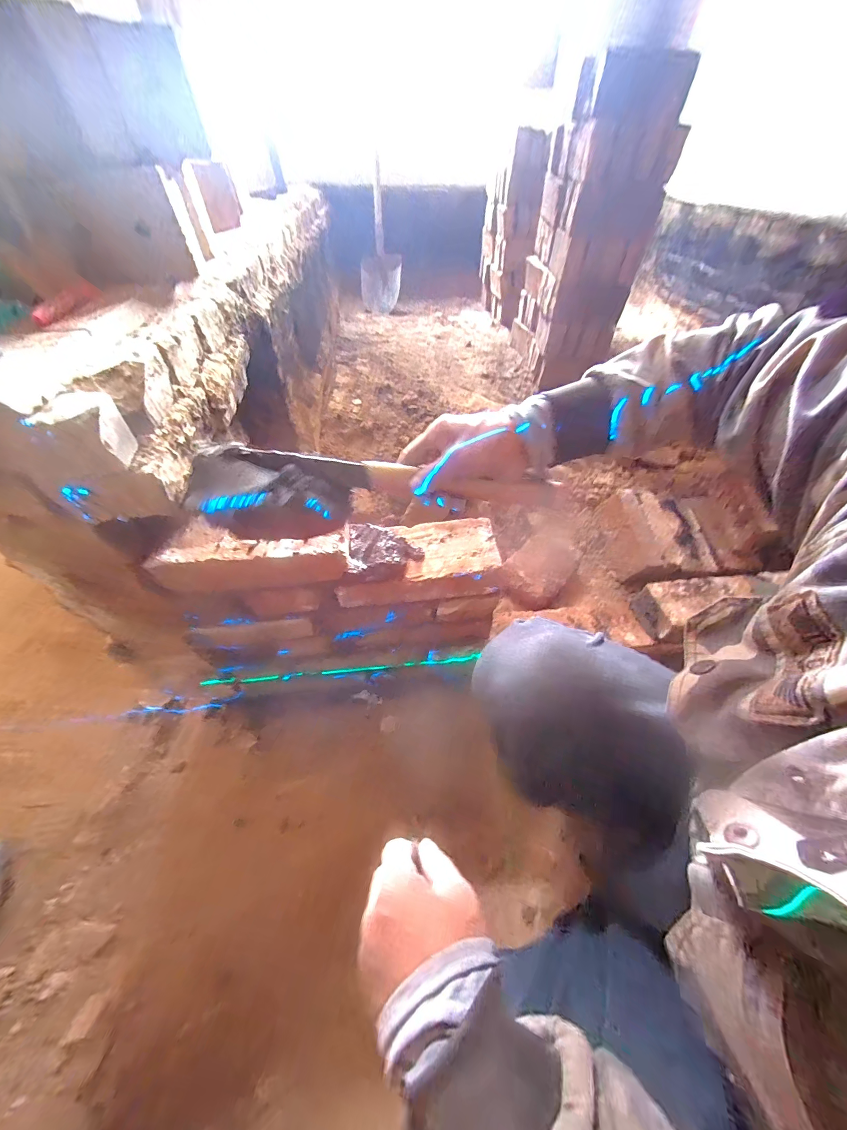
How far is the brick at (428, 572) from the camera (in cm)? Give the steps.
Edges: (337, 588), (502, 569)
Real size ≈ 24.6 cm
Size in pixels = √((502 − 337)² + (588 − 569)²) = 166 px
Focal length ≈ 360 px
Distance from the camera = focal length × real size ÷ size in pixels = 360 × 24.6 ÷ 166 = 53.3 cm
